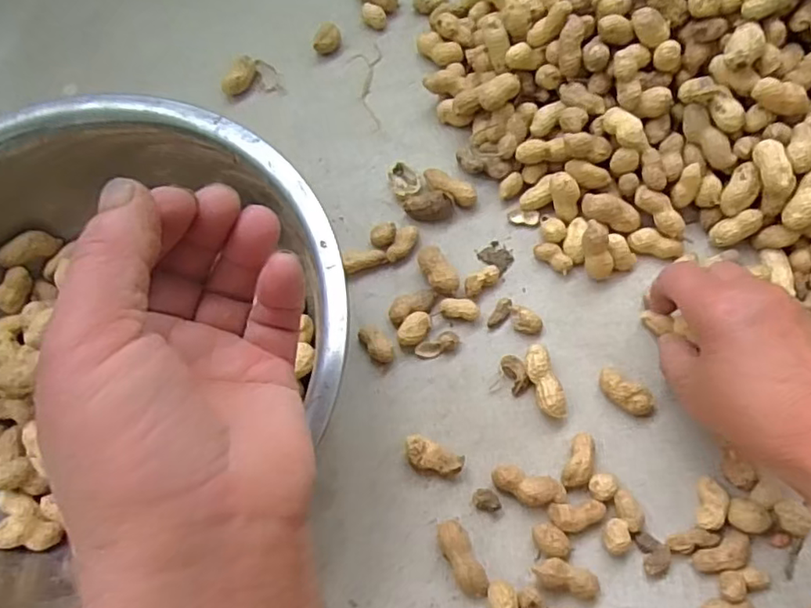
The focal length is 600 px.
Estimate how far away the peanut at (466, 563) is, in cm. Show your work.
Edge pixels: (444, 521), (480, 597)
Real span ≈ 4.4 cm
Span in the image = sqrt((480 - 444)^2 + (597 - 521)^2) = 84 px
Depth = focal length * real span / span in the image = 600 * 4.4 / 84 = 31.4 cm
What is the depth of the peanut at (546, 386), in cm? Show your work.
Edge pixels: (533, 344), (558, 419)
Real span ≈ 4.5 cm
Span in the image = sqrt((558 - 533)^2 + (419 - 344)^2) = 79 px
Depth = focal length * real span / span in the image = 600 * 4.5 / 79 = 34.2 cm
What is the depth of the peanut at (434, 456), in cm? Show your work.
Edge pixels: (405, 444), (462, 469)
Real span ≈ 3.4 cm
Span in the image = sqrt((462 - 405)^2 + (469 - 444)^2) = 62 px
Depth = focal length * real span / span in the image = 600 * 3.4 / 62 = 32.9 cm
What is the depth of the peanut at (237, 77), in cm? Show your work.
Edge pixels: (253, 59), (227, 96)
Real span ≈ 3.2 cm
Span in the image = sqrt((253 - 227)^2 + (96 - 59)^2) = 45 px
Depth = focal length * real span / span in the image = 600 * 3.2 / 45 = 42.7 cm
